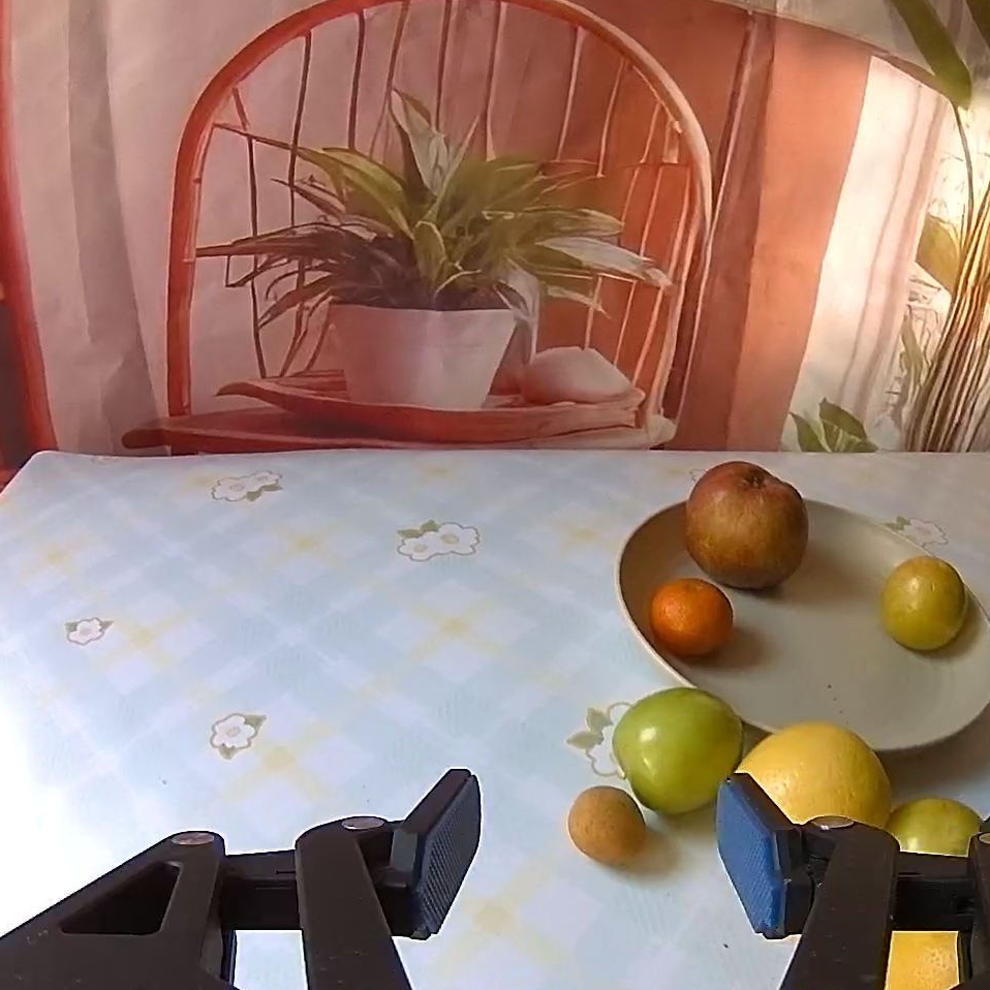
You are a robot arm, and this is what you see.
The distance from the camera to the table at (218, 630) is 13 inches.
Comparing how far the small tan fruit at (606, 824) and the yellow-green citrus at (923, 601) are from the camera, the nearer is the small tan fruit.
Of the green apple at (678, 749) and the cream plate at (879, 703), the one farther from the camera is the cream plate.
